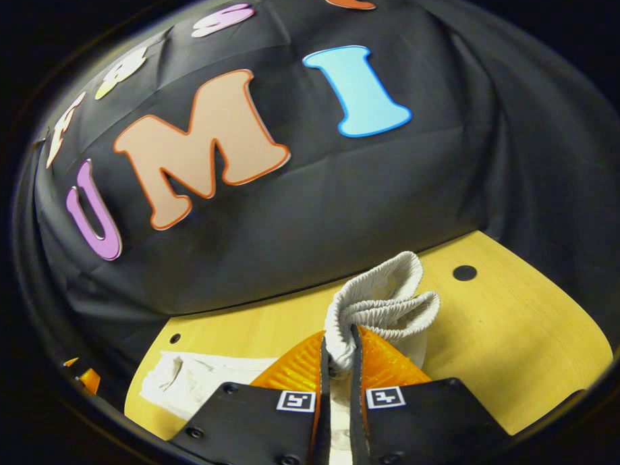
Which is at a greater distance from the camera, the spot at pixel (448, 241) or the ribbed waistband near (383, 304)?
spot at pixel (448, 241)

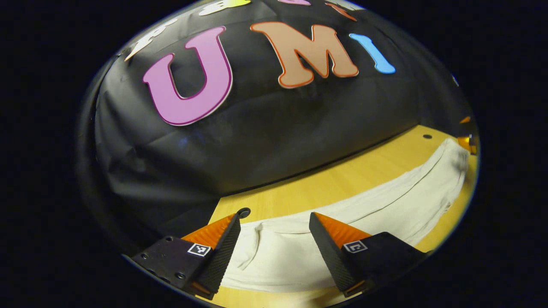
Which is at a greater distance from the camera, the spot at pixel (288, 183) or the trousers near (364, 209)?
spot at pixel (288, 183)

